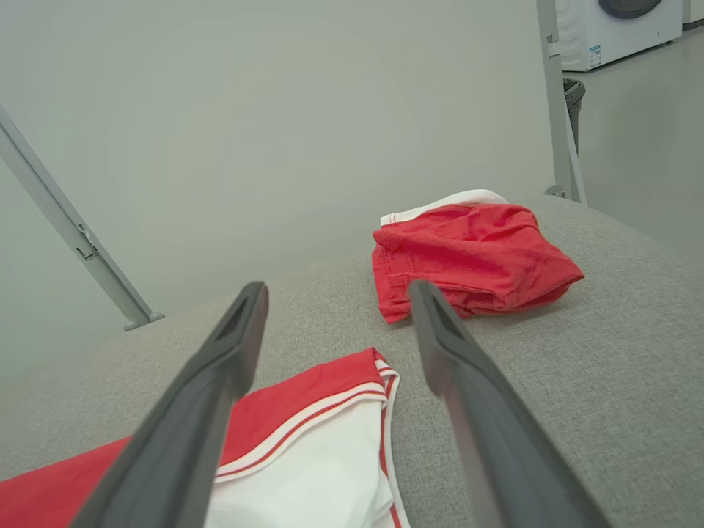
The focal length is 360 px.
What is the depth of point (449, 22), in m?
0.55
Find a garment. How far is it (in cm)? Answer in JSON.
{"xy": [471, 246], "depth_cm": 26.8}
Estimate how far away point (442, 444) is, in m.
0.21
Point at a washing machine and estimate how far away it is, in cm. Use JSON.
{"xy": [608, 28], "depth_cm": 219.7}
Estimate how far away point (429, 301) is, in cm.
9.4
